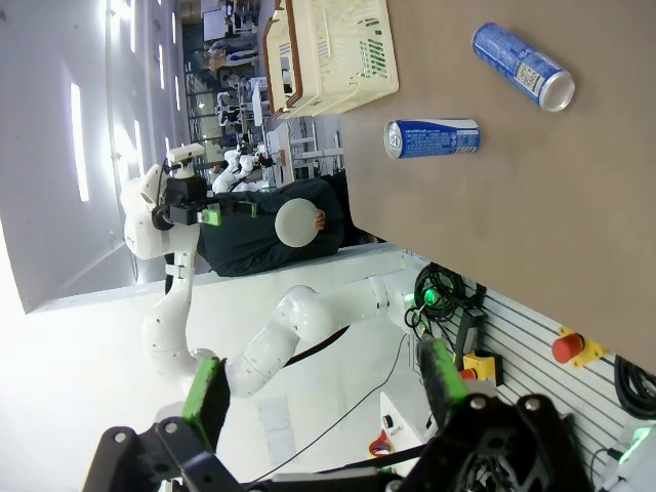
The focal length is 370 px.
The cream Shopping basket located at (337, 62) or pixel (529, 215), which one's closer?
pixel (529, 215)
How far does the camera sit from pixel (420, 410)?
approx. 1.034 meters
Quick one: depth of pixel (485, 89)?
approx. 0.447 meters
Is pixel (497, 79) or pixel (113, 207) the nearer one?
pixel (497, 79)
